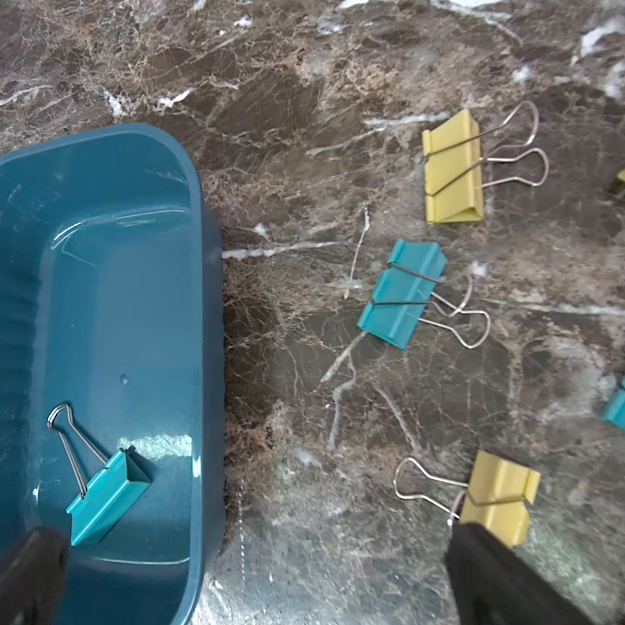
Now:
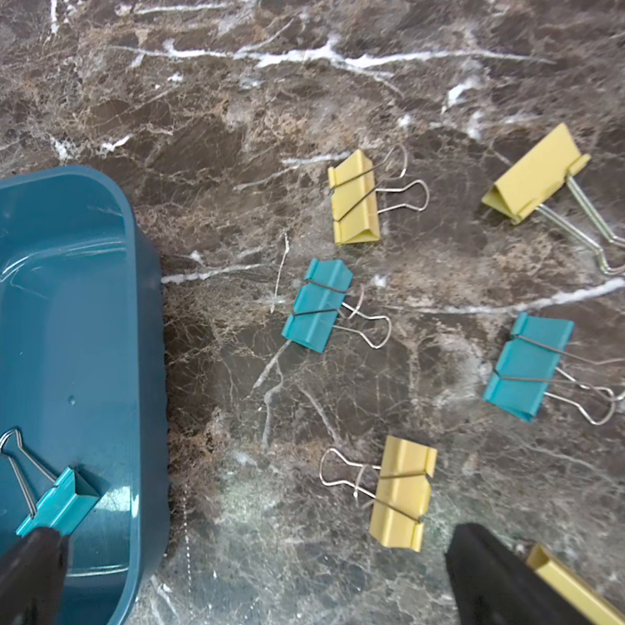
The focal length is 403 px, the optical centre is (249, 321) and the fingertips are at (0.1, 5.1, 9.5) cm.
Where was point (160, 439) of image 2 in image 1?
[217, 429]
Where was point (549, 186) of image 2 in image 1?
out of view
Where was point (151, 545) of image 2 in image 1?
[210, 542]
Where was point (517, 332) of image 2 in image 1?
out of view
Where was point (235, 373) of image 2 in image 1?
[301, 364]
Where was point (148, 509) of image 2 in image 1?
[208, 505]
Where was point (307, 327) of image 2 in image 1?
[392, 320]
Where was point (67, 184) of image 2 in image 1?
[125, 144]
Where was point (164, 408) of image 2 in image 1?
[222, 396]
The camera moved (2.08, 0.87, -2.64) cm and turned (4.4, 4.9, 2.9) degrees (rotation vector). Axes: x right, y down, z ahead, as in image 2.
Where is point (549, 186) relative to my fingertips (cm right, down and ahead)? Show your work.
Same point in image 1: out of view, so can't triangulate
Depth: about 23.3 cm
Right of the camera: about 17.4 cm
Down from the camera: about -7.3 cm
Offset = (right, down, depth) - fingertips = (17.4, -7.3, 23.3) - (0.1, 5.1, 9.5) = (17.3, -12.4, 13.8) cm
Is that point where the fingertips would close? no
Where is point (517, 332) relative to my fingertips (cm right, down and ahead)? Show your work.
Same point in image 1: out of view, so can't triangulate
Depth: about 22.2 cm
Right of the camera = (x - centre x) * depth / focal length = (517 - 249) * 22.2 / 403 = 14.8 cm
Down from the camera = (y - centre y) * depth / focal length = (332 - 321) * 22.2 / 403 = 0.6 cm
Offset = (right, down, depth) - fingertips = (14.8, 0.6, 22.2) - (0.1, 5.1, 9.5) = (14.7, -4.5, 12.7) cm
Is that point where the fingertips would close? no
